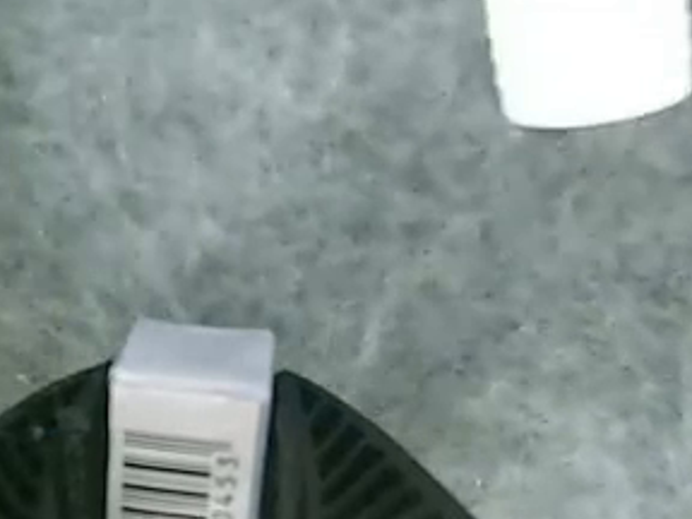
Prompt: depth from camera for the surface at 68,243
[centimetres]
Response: It's 12.7 cm away.

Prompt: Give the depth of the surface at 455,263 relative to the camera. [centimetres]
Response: It's about 13.4 cm away.

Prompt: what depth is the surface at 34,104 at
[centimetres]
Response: Somewhere near 12.2 cm.

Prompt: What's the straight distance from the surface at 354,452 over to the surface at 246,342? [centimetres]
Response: My estimate is 2.1 cm.

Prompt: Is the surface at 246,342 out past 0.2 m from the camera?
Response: no

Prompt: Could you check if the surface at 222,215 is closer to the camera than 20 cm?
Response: yes

